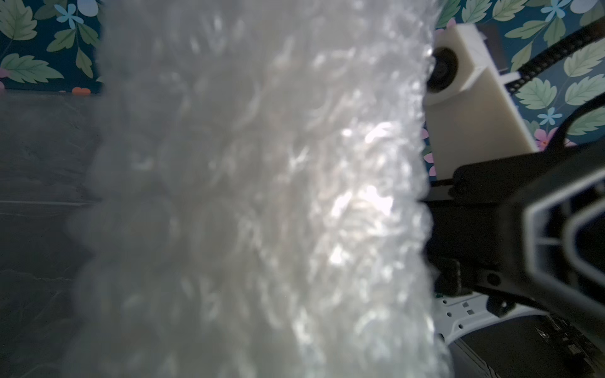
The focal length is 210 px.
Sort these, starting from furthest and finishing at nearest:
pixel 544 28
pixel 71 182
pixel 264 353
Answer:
pixel 544 28, pixel 71 182, pixel 264 353

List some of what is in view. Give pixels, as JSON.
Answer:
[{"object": "bubble wrap", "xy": [262, 196]}]

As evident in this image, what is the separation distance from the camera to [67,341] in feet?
0.72

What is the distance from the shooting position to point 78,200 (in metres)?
0.31

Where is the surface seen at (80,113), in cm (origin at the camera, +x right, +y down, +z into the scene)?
(-40.8, -13.8, 40.3)

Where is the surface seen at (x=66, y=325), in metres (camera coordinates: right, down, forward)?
(-0.243, 0.135, 0.225)

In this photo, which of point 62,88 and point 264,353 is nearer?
point 264,353

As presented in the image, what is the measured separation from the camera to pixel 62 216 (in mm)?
285

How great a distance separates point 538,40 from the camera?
1.376 ft

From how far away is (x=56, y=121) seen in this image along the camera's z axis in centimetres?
36.5

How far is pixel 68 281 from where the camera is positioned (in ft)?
0.81

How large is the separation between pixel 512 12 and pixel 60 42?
0.86m

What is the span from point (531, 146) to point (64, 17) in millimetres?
620

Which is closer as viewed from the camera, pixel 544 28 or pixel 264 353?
pixel 264 353

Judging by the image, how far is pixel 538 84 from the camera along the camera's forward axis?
0.48m

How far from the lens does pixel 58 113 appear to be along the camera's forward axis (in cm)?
37.6

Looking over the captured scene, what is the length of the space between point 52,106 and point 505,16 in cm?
88.4

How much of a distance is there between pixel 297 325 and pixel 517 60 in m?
0.67
